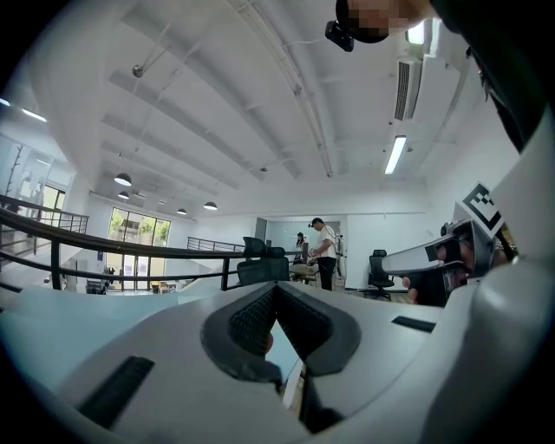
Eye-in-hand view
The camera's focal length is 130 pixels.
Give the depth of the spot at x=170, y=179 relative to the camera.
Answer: 15.9 feet
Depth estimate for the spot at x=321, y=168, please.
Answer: 13.0 feet
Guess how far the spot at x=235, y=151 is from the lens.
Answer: 12.1 feet
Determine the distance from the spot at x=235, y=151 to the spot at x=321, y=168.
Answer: 9.1 feet
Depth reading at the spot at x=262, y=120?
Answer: 8.2 feet
